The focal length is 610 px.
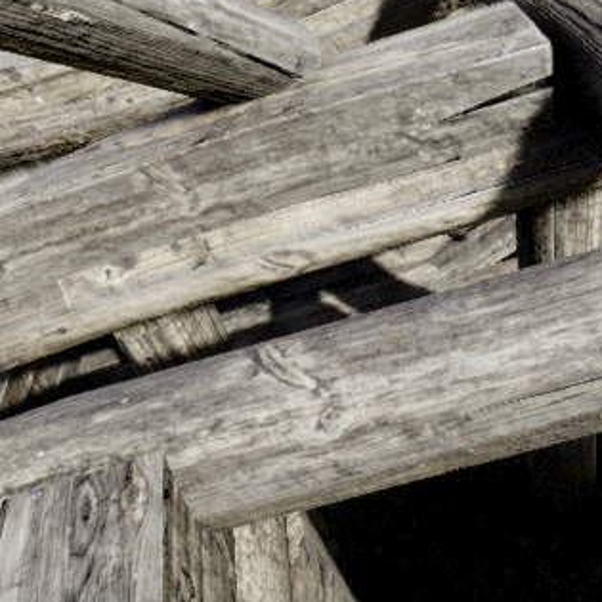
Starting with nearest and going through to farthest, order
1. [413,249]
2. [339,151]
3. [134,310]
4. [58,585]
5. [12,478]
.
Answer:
[58,585] → [12,478] → [339,151] → [134,310] → [413,249]

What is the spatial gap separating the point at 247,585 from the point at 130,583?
1.50 ft

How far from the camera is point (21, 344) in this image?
3.09 m

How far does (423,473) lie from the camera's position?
1.43 metres

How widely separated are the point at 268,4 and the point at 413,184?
8.79 feet

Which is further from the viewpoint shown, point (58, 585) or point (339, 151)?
point (339, 151)

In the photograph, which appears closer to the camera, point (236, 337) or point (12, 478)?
point (12, 478)

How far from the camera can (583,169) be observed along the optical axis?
101 inches

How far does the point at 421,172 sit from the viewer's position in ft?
8.67

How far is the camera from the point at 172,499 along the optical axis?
1.39 metres

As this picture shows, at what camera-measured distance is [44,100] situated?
4964 millimetres

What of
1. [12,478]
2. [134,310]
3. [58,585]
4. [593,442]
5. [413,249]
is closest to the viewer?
[58,585]

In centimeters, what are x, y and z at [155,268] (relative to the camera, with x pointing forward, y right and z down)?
(287, -64, -16)

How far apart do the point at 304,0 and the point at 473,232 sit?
274cm

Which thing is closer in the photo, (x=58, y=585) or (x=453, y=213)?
(x=58, y=585)

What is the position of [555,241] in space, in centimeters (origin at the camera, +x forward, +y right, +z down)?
(311, 136, -32)

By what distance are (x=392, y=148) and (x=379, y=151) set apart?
0.06 m

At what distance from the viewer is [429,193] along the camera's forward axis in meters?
2.66

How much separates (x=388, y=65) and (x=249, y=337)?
418 cm

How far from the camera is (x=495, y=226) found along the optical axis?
19.1 feet

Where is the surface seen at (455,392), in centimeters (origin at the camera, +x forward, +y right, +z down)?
(131, 34, 20)

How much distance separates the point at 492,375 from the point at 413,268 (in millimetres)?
5001

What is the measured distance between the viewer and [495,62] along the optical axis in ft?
7.63
